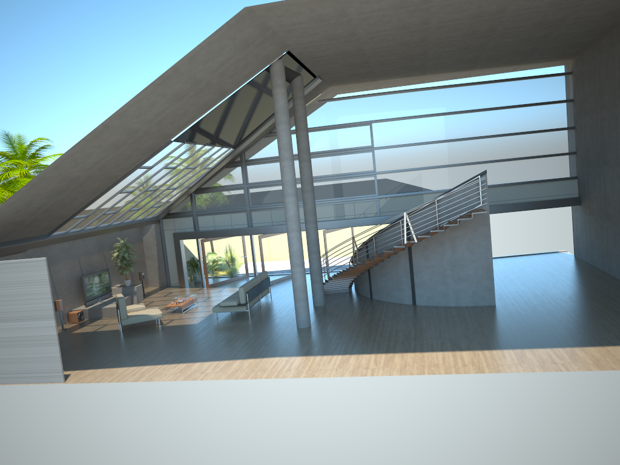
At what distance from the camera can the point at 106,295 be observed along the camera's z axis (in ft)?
63.1

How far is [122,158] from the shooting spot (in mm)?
13343

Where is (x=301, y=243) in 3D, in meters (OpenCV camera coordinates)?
(-0.21, 0.29, 14.03)

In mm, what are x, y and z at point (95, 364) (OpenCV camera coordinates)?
(-5118, 3140, 12803)

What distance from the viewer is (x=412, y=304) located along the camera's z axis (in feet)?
50.4

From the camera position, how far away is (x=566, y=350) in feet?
34.7

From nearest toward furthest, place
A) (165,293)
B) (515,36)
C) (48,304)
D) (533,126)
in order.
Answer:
(48,304)
(515,36)
(533,126)
(165,293)

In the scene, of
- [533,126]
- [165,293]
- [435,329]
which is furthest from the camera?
[165,293]

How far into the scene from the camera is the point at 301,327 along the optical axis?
46.4 feet

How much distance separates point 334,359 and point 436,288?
470 cm

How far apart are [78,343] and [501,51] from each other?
49.0 ft

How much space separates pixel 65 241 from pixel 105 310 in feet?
8.79

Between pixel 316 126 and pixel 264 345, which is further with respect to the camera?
pixel 316 126

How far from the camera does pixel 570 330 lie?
11.7 m

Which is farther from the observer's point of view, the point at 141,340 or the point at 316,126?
the point at 316,126

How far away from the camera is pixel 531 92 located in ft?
63.0

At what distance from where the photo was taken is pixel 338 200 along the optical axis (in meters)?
19.9

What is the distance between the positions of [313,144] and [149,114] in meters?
8.88

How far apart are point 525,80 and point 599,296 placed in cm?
864

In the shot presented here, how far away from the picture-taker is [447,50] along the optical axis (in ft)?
50.4

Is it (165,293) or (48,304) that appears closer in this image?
(48,304)

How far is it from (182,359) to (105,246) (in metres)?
9.24

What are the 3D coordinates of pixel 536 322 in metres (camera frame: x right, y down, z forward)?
(5.31, 2.11, 12.58)
